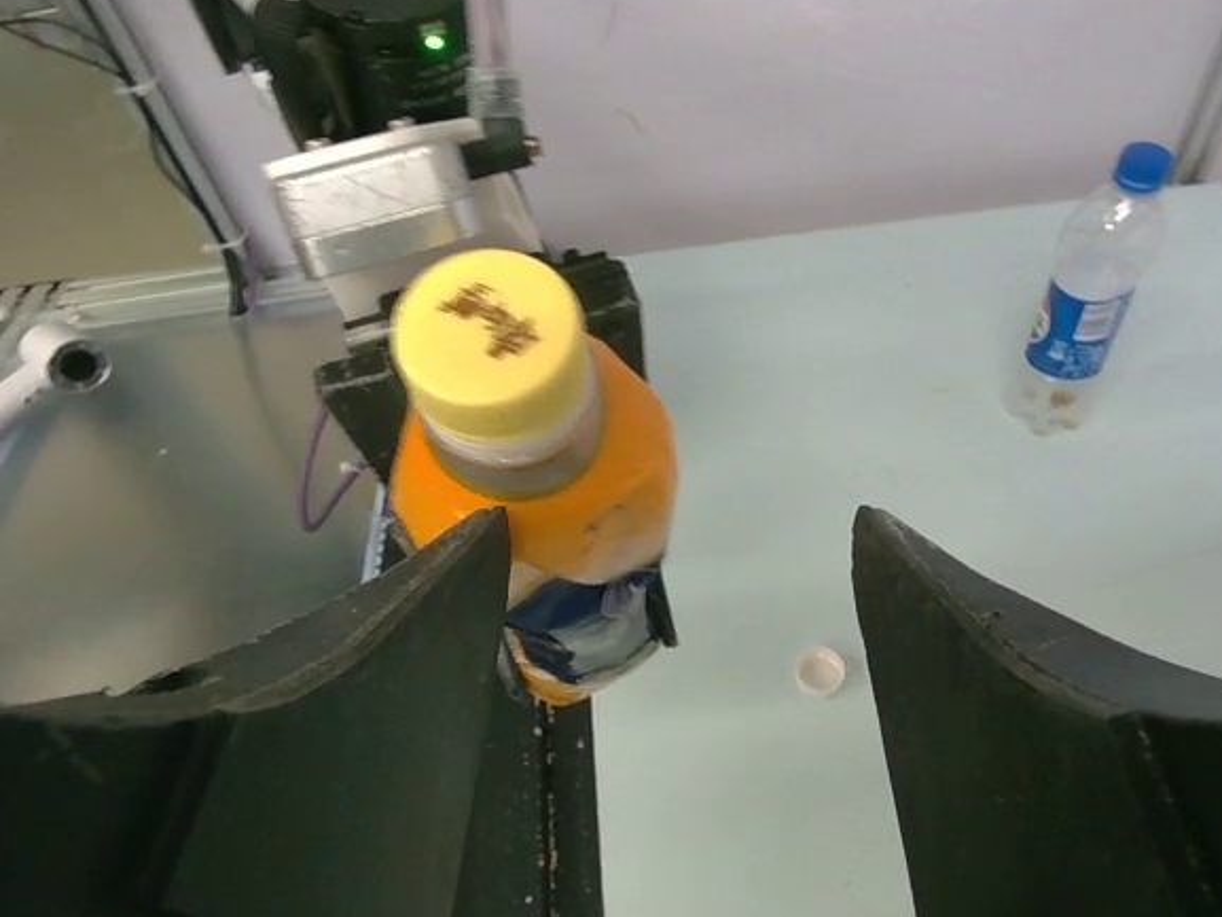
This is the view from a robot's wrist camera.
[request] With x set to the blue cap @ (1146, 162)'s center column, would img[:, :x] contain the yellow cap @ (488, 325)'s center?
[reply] Yes
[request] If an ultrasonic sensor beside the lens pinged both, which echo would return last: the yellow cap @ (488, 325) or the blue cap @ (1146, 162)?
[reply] The blue cap
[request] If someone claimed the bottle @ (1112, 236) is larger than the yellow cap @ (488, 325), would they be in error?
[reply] No
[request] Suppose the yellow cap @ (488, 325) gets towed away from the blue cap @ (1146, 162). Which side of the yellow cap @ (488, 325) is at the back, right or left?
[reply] Right
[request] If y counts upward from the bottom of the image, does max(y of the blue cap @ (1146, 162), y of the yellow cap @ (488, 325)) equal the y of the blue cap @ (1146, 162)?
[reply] Yes
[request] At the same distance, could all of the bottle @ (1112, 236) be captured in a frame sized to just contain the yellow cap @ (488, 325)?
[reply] No
